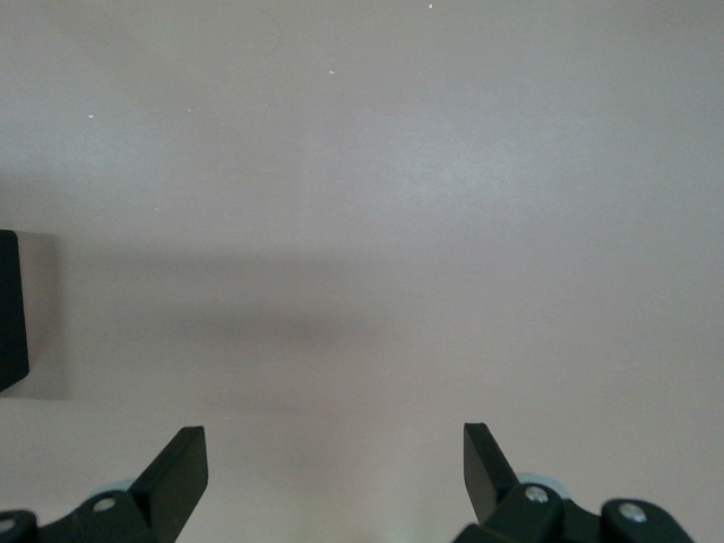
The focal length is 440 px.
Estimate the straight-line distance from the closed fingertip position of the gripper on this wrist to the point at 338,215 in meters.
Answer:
0.461

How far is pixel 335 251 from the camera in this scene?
0.610 m

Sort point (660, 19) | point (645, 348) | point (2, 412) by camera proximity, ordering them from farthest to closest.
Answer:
point (2, 412), point (645, 348), point (660, 19)

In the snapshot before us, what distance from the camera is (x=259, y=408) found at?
65.2cm

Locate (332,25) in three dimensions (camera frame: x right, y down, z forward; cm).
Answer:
(-4.3, -32.1, 56.4)

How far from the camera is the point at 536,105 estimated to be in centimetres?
56.7

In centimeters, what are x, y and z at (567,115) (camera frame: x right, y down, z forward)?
(26.4, -20.5, 56.7)

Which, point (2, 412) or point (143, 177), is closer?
point (143, 177)

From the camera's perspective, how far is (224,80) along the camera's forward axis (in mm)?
581

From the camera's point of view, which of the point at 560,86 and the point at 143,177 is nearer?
the point at 560,86

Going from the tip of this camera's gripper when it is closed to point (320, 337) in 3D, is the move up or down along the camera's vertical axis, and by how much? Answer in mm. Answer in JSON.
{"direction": "down", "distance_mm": 33}

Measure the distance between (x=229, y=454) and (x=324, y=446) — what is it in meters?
0.148

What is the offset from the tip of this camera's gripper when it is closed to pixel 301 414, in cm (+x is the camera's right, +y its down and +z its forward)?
(-8.4, 15.1, 48.7)

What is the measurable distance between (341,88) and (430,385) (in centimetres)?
42.9

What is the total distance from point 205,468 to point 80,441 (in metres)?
0.674

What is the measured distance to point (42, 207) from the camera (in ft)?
2.032

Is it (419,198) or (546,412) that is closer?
(419,198)

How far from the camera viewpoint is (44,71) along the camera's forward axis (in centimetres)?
59.0

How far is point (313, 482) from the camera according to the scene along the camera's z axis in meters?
0.668

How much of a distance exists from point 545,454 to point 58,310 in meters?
0.752

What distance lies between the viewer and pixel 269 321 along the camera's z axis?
630 mm

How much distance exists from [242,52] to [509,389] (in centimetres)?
59.3

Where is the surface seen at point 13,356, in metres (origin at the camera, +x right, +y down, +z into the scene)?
(-0.501, 0.119, 0.617)

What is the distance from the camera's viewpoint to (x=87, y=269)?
631mm

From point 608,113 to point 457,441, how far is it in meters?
0.498

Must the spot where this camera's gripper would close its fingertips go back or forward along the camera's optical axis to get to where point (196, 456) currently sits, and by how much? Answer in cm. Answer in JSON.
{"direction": "back", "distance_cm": 1.9}

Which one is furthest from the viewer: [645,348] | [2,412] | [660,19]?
[2,412]
